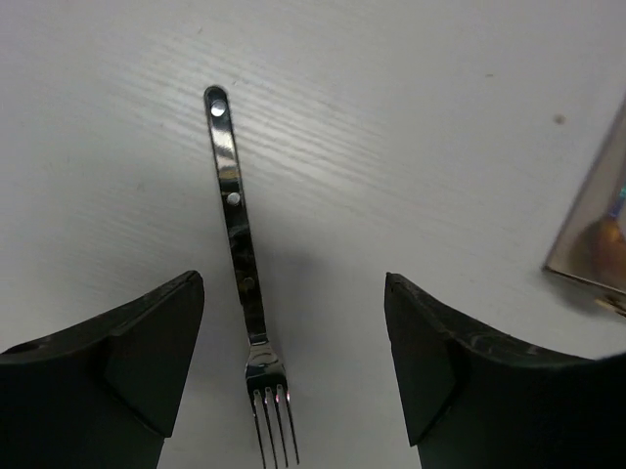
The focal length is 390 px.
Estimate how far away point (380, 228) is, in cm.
23.5
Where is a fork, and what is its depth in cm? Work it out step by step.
Pixel: (266, 378)
Endpoints: (212, 87), (273, 419)
Size in the image = sqrt((273 - 212)^2 + (419 - 87)^2) = 338 px
Physical size ≈ 19.9 cm
Depth = focal length * physical size / size in the image = 390 * 19.9 / 338 = 23.0 cm
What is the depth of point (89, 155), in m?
0.199
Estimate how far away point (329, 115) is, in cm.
21.9
